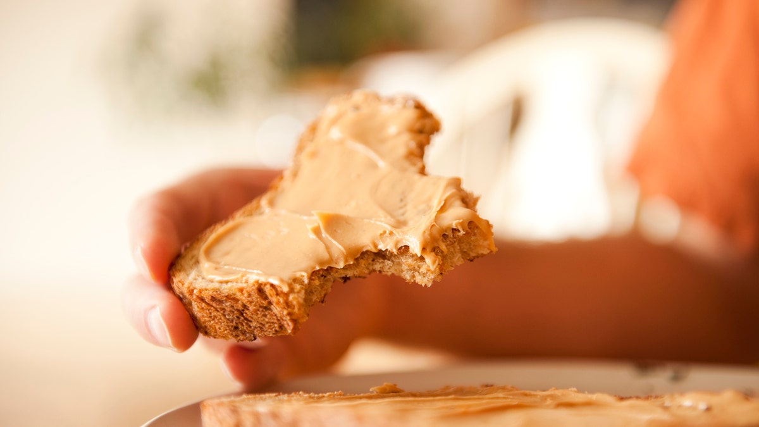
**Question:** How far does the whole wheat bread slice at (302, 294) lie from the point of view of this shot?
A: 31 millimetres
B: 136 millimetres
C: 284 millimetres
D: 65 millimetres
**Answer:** C: 284 millimetres

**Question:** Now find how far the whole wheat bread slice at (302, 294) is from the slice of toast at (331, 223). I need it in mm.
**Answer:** 24 millimetres

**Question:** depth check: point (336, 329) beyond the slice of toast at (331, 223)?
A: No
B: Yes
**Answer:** B: Yes

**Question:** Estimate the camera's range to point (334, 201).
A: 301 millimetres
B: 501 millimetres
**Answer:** A: 301 millimetres

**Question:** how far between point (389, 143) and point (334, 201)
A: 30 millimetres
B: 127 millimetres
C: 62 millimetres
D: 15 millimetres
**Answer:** A: 30 millimetres

